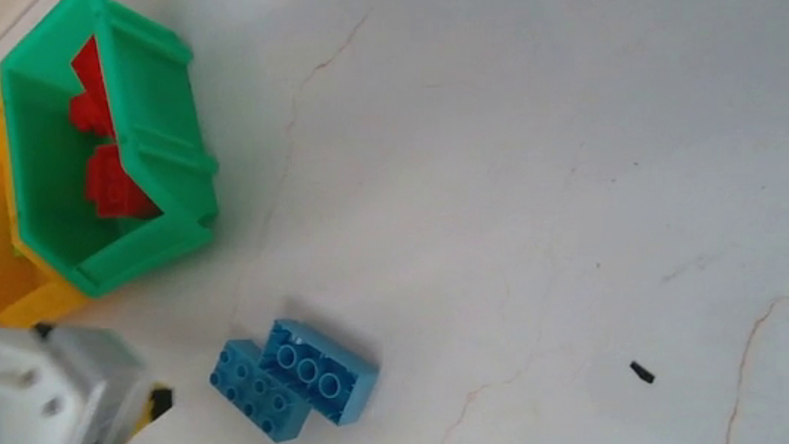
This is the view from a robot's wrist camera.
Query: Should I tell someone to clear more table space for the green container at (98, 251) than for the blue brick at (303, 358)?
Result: Yes
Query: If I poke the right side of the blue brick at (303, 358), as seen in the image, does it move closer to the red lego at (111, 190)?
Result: Yes
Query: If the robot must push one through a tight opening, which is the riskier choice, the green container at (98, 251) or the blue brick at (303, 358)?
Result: The green container
